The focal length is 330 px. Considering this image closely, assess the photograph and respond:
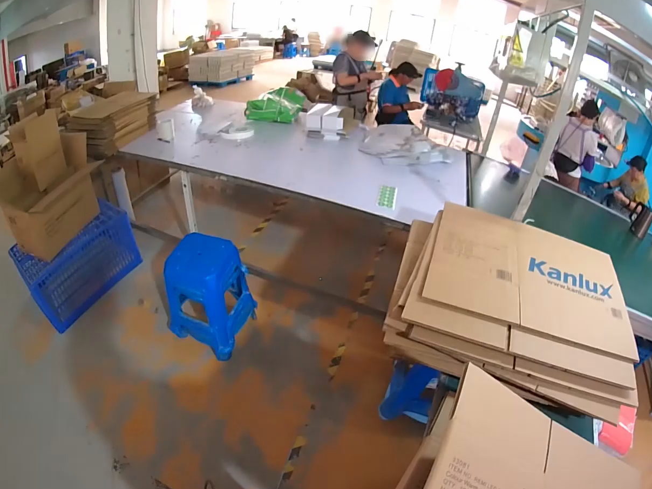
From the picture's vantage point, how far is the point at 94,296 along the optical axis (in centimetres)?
171.2

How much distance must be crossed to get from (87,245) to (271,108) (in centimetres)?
154.6

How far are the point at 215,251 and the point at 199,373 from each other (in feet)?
2.112

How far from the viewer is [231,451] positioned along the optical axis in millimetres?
1252

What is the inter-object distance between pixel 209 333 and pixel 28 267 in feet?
4.224

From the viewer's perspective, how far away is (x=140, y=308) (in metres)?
1.737

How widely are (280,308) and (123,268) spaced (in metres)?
1.113

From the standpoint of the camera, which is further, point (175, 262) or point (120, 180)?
point (120, 180)

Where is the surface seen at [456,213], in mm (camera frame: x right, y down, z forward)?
(475, -116, 1142)

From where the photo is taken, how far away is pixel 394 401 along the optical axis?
1377 millimetres

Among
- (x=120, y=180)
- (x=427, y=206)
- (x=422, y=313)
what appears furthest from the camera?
(x=120, y=180)

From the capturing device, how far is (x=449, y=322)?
0.778 meters

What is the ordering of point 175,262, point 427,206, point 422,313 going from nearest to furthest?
point 422,313 < point 175,262 < point 427,206

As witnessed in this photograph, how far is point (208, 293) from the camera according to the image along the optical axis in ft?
4.529

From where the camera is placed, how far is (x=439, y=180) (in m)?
1.844

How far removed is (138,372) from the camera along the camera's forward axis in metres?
1.420

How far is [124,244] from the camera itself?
76.06 inches

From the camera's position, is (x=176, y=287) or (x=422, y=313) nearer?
(x=422, y=313)

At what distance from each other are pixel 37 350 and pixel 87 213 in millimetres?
890

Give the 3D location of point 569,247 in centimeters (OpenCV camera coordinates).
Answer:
(91.8, -0.4, 100.9)

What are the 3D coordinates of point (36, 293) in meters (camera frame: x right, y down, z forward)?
(-1.751, 0.255, 1.408)

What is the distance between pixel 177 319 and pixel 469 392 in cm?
137.7
